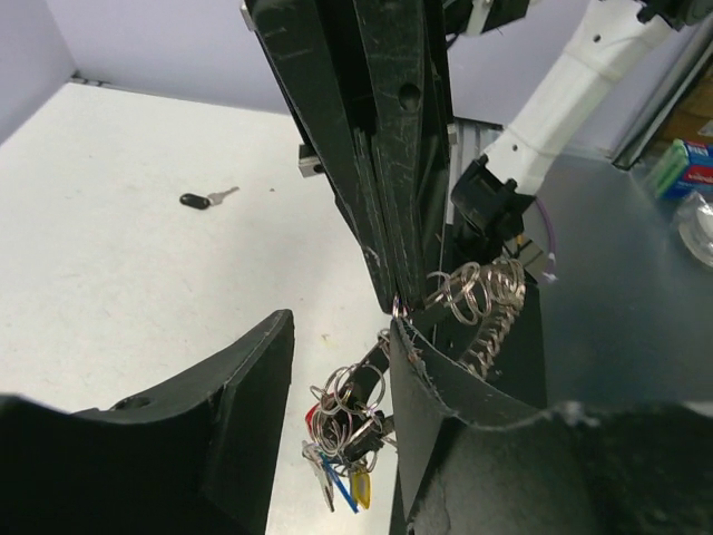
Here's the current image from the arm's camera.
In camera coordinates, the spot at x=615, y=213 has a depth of 27.1 inches.
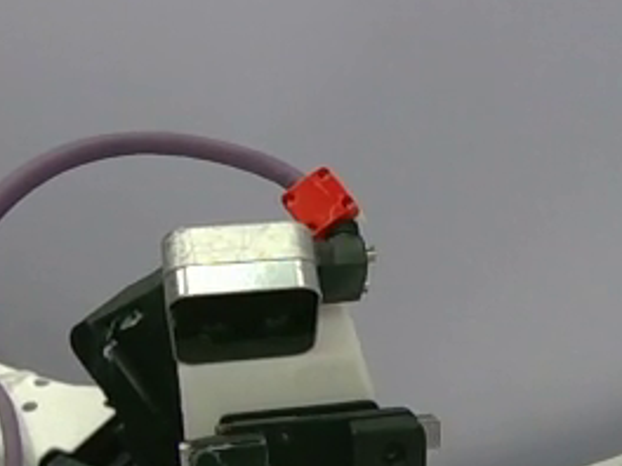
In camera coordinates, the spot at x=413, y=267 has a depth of 29.4 inches.
